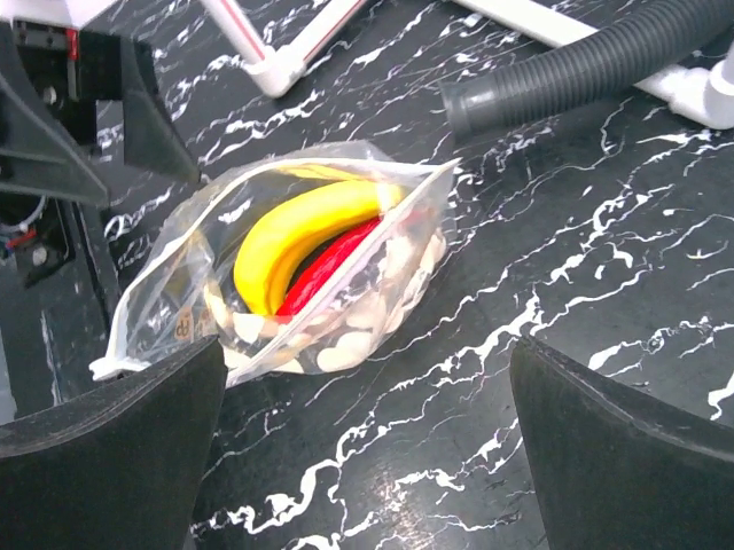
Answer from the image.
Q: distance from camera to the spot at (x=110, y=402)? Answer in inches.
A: It's about 3.6 in away.
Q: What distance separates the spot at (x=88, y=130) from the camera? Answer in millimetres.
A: Estimated at 399 mm.
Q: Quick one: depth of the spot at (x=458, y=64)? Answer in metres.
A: Close to 0.476 m.
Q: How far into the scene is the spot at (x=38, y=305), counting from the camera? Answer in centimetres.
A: The camera is 54.2 cm from the spot at (x=38, y=305).
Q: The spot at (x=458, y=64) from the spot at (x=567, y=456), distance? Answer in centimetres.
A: Around 44.5 cm.
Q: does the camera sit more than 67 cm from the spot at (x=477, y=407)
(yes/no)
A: No.
